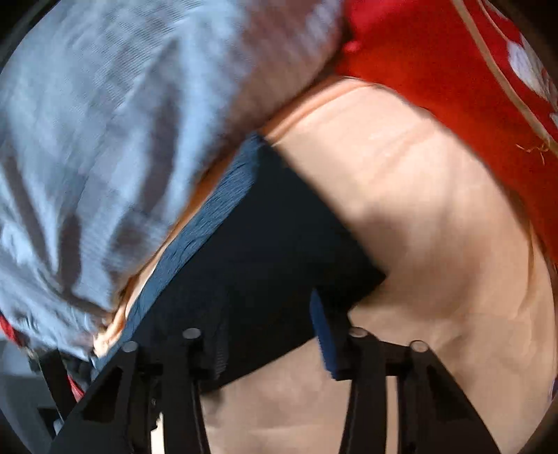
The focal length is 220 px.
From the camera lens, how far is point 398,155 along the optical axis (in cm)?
13.0

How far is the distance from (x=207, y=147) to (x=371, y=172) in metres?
0.139

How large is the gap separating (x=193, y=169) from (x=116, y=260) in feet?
0.608

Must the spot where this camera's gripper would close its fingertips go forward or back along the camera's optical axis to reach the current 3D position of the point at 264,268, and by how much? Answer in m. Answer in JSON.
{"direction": "forward", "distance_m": 0.034}

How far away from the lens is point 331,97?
0.539ft

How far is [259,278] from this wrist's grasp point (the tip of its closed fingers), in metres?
0.038

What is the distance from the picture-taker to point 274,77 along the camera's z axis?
142 mm

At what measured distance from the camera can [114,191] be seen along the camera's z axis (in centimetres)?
17.4

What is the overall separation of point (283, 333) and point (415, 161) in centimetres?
15.9

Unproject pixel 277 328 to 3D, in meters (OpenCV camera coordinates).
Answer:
(0.001, 0.069, 0.151)

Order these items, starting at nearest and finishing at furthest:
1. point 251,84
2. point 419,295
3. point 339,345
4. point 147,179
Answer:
1. point 339,345
2. point 419,295
3. point 251,84
4. point 147,179

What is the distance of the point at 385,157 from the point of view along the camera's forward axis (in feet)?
0.443

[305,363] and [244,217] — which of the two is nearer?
[305,363]

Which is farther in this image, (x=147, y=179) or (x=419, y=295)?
(x=147, y=179)

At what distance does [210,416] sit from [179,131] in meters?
0.298

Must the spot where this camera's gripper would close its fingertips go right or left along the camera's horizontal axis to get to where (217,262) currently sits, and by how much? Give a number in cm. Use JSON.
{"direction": "left", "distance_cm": 5.3}

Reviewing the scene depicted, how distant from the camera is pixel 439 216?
0.109 metres

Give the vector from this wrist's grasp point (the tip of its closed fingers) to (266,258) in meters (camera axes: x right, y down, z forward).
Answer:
(-0.008, -0.020, 0.035)

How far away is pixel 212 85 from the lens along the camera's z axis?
13.0cm

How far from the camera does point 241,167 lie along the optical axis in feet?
0.610

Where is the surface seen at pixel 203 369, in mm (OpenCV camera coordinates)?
(-27, 48, 64)

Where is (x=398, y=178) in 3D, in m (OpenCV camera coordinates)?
(0.086, -0.040, 0.128)

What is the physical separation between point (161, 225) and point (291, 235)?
0.165m

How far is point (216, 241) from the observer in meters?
0.190

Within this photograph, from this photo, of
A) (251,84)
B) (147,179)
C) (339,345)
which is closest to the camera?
(339,345)

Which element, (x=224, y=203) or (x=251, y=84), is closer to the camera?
(x=251, y=84)

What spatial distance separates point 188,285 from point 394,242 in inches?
7.47
